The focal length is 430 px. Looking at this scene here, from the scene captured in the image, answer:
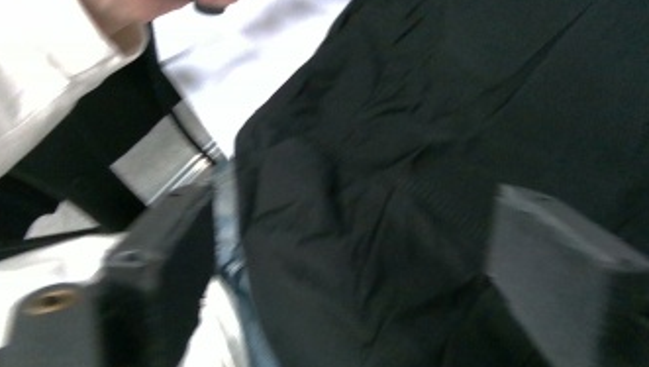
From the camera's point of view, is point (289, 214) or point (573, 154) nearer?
point (573, 154)

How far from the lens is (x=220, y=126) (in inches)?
11.67

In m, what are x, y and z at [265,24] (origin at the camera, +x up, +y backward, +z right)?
(0.126, -0.334, -0.047)

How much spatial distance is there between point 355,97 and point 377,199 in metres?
0.069

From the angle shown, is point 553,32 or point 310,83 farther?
point 310,83

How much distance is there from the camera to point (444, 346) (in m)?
0.153

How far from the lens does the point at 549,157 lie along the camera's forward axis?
0.168 meters

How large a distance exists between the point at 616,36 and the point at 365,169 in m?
0.120

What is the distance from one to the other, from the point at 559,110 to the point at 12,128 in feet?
1.110

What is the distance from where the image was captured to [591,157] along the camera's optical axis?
0.525 feet

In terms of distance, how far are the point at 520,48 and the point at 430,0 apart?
6.9 cm

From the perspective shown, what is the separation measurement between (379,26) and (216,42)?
0.544 feet

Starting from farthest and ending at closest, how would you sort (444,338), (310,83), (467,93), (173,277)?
(310,83), (467,93), (444,338), (173,277)

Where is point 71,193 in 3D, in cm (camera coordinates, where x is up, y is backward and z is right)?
(-1.2, -49.8, -30.2)

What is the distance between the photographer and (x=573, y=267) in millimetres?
71

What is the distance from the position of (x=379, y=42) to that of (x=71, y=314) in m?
0.227

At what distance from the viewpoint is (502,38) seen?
0.683 ft

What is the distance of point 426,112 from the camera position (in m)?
0.209

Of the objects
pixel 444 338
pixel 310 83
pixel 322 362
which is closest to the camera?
pixel 444 338

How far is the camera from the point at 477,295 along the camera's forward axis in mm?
155

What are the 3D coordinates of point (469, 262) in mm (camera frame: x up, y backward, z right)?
(-30, -163, 55)

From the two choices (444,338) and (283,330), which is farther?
(283,330)

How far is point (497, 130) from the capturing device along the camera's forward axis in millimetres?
185
